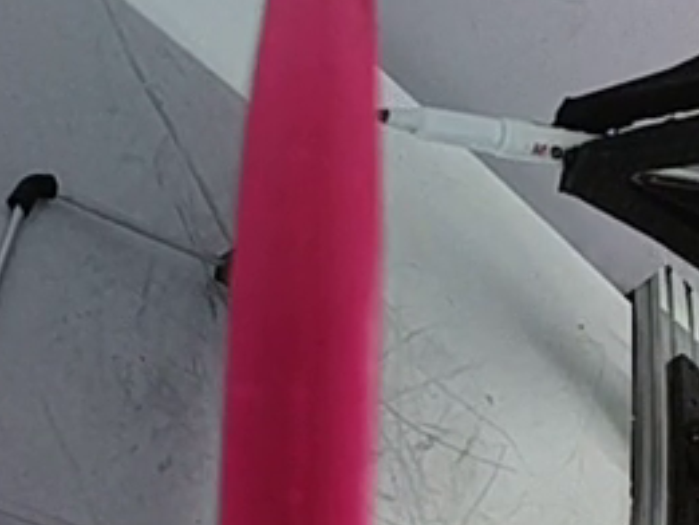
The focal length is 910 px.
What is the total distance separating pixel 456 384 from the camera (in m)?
0.51

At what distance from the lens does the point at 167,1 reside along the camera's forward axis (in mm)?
535

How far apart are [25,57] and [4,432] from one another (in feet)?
0.66

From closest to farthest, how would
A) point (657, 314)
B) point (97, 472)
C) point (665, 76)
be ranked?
point (665, 76), point (97, 472), point (657, 314)

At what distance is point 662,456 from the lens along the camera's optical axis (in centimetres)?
58.7

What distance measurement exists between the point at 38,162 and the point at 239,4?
0.24 m

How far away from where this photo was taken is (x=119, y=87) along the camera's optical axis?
0.46 m

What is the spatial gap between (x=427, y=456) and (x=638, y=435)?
0.23 metres

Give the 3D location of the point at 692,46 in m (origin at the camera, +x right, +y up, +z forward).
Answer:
(0.259, 0.154, 0.637)

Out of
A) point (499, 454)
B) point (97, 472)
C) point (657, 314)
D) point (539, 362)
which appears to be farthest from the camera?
point (657, 314)

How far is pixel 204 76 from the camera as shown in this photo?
1.693 feet

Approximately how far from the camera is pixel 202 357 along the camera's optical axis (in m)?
0.40

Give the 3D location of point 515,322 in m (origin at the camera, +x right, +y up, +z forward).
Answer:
(0.108, -0.041, 0.593)

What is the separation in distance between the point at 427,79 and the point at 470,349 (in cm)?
25.0

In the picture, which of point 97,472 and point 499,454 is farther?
point 499,454

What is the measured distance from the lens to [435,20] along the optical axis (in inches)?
26.35

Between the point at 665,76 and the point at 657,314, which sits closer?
the point at 665,76

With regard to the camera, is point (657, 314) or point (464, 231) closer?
point (464, 231)

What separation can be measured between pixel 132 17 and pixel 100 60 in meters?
0.05

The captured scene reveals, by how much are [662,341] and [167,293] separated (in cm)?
43.2

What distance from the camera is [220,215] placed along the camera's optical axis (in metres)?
0.46

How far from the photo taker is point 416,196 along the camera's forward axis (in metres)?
0.60

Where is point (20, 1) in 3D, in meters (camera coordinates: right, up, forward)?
(-0.173, 0.134, 0.442)
